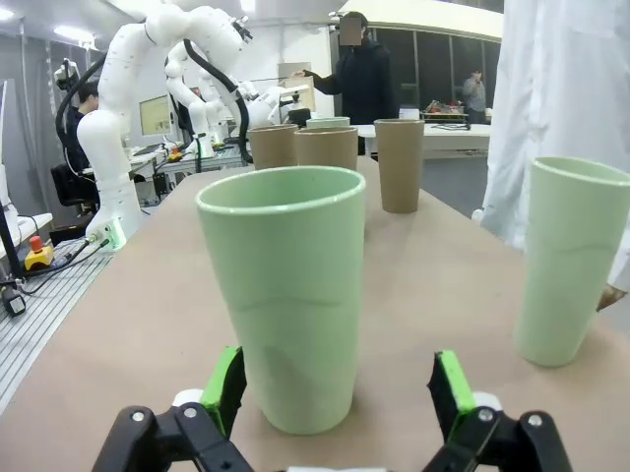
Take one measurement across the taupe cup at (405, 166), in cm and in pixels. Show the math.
Physical size ≈ 7.3 cm
Opposite edges: (379, 166), (421, 166)
Size in pixels = 421 − 379 = 42 px
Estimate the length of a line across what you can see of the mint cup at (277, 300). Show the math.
Physical size ≈ 7.3 cm
Opposite edges: (225, 300), (360, 300)
Size in pixels = 360 − 225 = 135 px
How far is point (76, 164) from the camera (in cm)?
241.7
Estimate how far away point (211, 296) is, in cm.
40.1
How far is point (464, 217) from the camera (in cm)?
56.8
